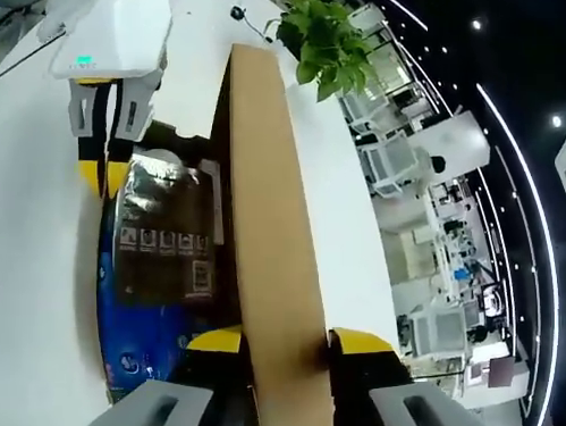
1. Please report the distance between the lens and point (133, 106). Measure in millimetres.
151 mm
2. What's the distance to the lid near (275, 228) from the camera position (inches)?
4.4 in
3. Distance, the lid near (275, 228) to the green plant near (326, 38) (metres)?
0.574 m
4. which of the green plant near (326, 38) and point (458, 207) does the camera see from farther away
point (458, 207)
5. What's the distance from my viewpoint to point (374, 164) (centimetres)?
244.3 cm
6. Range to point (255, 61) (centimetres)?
15.6 cm
